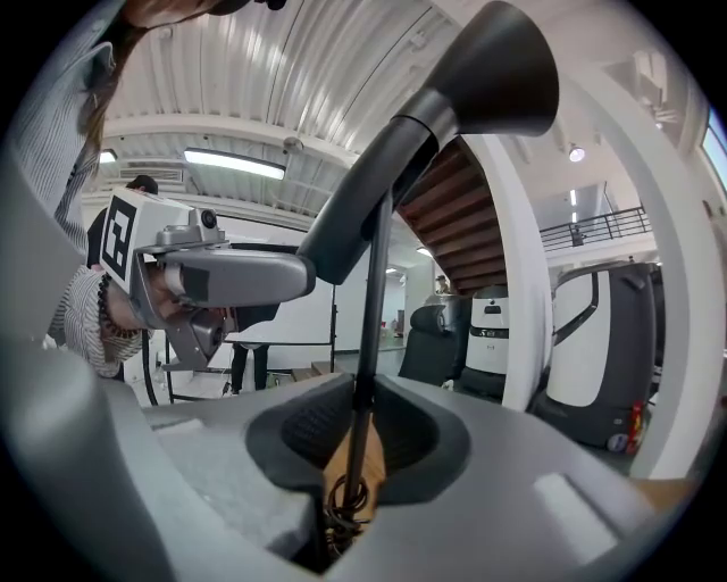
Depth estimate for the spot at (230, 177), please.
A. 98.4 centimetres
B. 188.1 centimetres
B
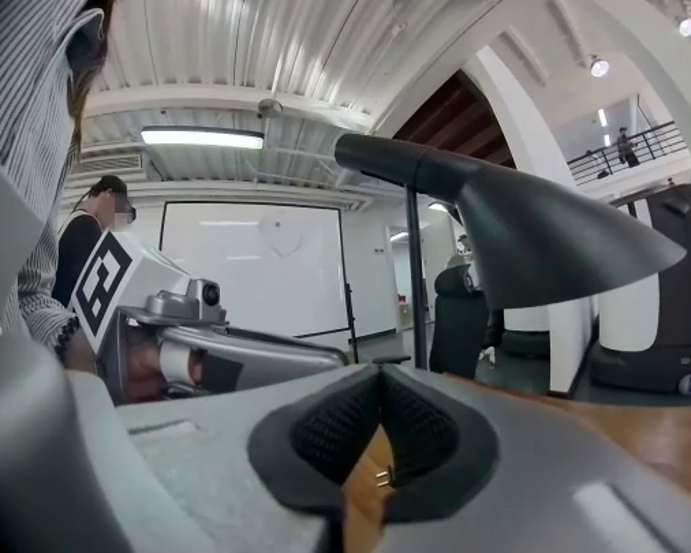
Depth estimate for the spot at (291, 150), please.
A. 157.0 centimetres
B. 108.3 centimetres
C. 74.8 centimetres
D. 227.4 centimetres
D
